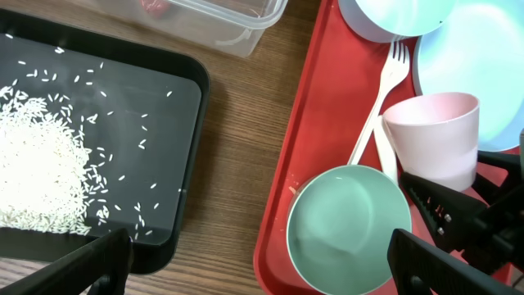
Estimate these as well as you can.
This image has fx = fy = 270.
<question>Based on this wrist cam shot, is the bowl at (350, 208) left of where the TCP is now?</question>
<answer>no</answer>
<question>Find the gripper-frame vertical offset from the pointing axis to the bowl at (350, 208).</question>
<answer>down 0.108 meters</answer>
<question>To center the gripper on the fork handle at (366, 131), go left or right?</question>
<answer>right</answer>
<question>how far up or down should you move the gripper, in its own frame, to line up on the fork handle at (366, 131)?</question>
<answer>down 0.037 meters</answer>
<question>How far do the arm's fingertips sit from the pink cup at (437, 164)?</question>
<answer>0.212 meters</answer>
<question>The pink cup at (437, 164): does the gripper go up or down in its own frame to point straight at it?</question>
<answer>down</answer>
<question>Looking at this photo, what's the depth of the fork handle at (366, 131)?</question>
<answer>0.286 meters</answer>
